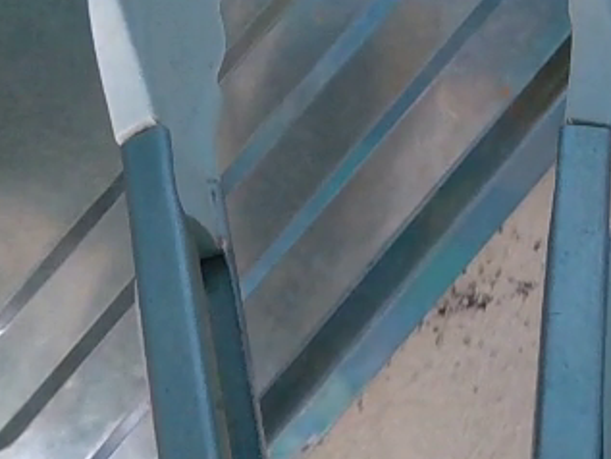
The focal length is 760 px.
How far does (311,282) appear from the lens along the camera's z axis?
21.8cm

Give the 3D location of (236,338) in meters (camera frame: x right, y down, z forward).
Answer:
(-0.009, 0.014, 0.096)

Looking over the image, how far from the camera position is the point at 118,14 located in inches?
4.06

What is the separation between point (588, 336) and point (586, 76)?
0.032 metres

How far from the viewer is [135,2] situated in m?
0.106

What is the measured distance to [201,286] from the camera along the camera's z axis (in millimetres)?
90

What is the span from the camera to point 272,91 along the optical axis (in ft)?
0.708

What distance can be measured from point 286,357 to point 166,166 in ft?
0.431

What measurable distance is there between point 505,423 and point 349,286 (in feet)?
0.211

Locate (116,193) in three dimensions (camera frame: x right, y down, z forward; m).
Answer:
(-0.051, -0.009, 0.214)

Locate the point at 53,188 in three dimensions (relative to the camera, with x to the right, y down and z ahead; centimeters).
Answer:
(-6.7, -1.1, 21.2)

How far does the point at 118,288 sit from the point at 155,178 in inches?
5.00

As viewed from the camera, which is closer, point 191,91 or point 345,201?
point 191,91

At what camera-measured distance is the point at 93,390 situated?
21.4 cm

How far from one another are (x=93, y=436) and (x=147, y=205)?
0.142 m

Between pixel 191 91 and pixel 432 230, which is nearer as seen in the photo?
pixel 191 91

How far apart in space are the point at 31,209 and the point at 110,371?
49mm

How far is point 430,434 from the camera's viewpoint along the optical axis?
0.221 meters

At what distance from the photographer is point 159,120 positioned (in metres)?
0.097

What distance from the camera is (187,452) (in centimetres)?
8.2
